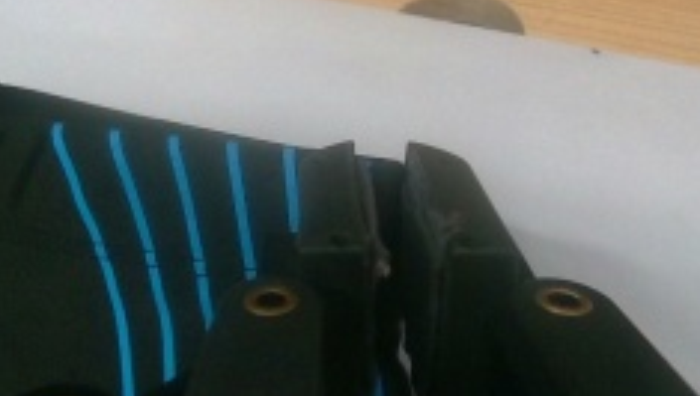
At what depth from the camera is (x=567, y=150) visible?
0.182 metres

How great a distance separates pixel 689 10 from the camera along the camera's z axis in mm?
233

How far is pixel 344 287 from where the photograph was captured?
0.075 m

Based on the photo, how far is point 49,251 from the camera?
0.473 ft

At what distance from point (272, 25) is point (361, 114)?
5.3cm

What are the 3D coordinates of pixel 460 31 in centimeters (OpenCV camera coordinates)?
(3.6, -5.5, 21.2)

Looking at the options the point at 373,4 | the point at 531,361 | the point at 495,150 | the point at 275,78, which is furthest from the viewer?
the point at 373,4

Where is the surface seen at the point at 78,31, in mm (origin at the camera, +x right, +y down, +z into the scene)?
(-101, -62, 233)

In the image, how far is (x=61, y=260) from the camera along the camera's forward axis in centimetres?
14.2

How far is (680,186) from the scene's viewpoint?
6.80 inches

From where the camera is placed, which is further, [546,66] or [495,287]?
[546,66]

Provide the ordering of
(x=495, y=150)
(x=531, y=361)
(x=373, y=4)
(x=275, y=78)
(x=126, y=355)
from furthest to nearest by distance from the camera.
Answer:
(x=373, y=4) → (x=275, y=78) → (x=495, y=150) → (x=126, y=355) → (x=531, y=361)

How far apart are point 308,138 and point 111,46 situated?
8.7 centimetres

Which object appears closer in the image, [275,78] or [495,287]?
[495,287]

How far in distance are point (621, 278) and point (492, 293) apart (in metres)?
0.101

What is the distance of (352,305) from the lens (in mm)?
76

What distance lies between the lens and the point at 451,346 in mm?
76

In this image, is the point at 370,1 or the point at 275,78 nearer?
the point at 275,78

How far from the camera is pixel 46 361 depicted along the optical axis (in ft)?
0.417

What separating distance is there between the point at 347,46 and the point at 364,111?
0.029 meters

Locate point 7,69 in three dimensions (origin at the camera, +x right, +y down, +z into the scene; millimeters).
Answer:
(-125, -47, 227)

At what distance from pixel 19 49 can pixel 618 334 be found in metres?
0.233

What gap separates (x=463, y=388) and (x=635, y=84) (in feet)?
0.480
